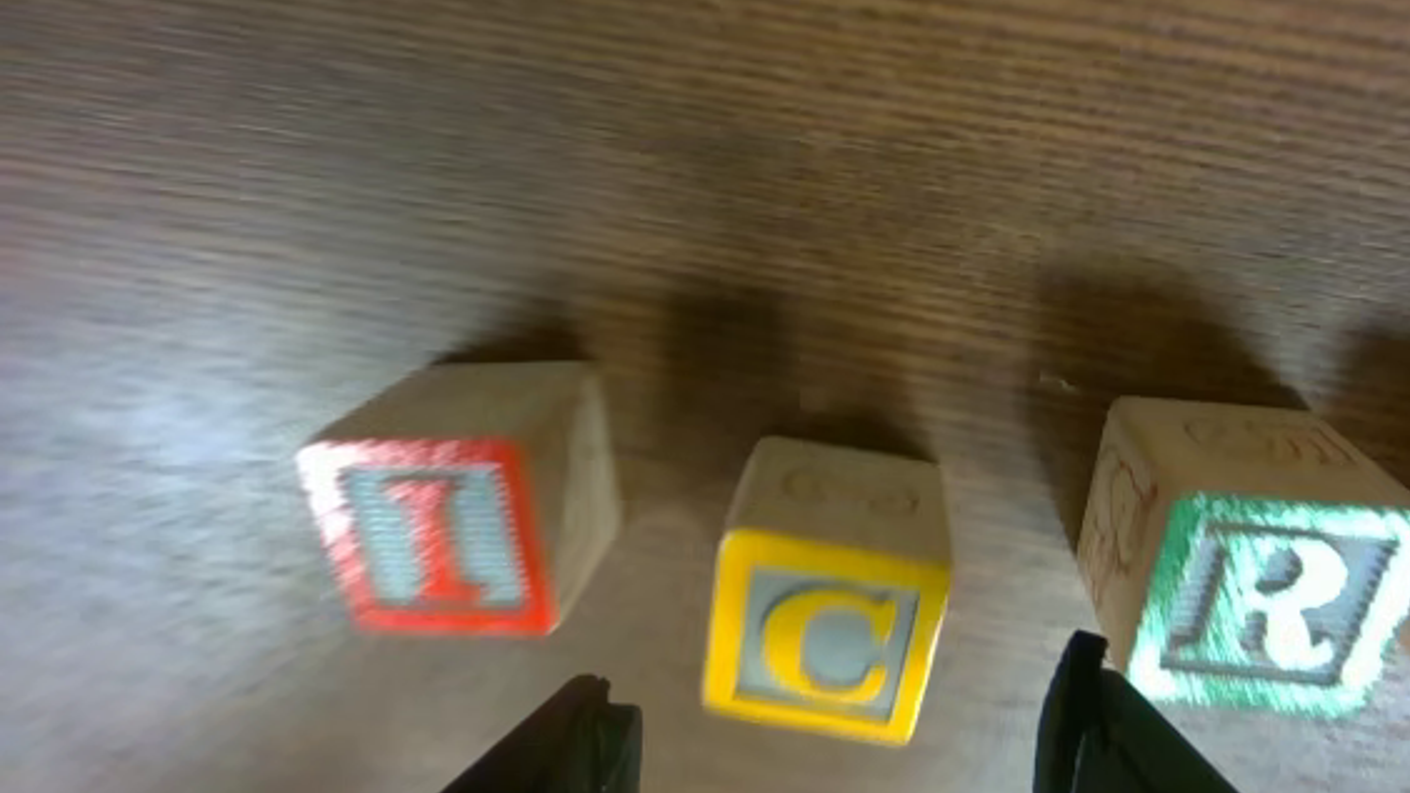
1. How wide do my fingers need to spread to hold the cube at x=831, y=596?
approx. 2.9 cm
2. Depth estimate for the cube at x=831, y=596, please.
approx. 10.4 cm
3. What's your best estimate of how long the cube at x=831, y=596 is?
approx. 4.1 cm
